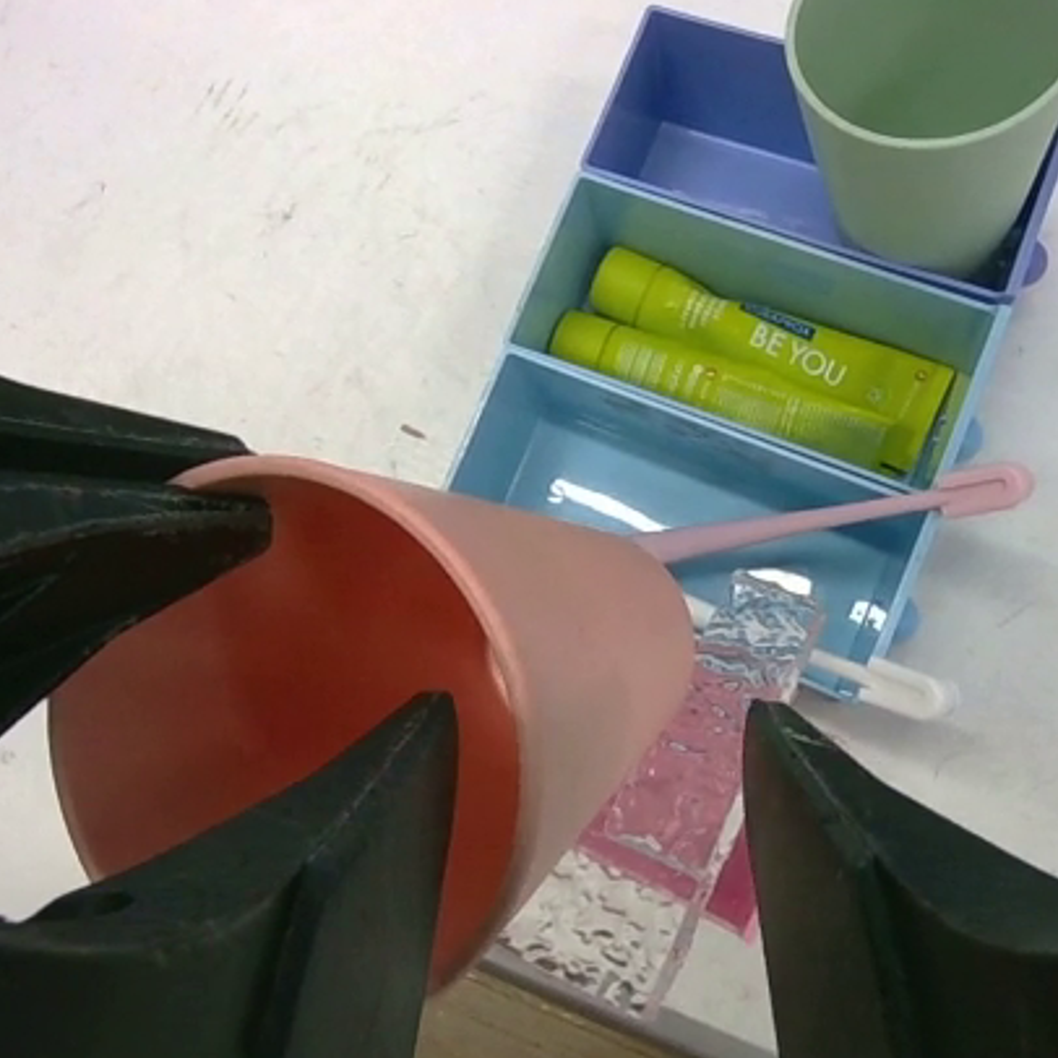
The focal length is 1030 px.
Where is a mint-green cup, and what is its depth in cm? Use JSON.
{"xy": [936, 74], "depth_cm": 36.3}
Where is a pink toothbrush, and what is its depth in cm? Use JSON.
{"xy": [994, 488], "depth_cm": 33.0}
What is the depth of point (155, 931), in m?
0.065
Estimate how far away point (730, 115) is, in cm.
43.6
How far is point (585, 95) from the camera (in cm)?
46.8
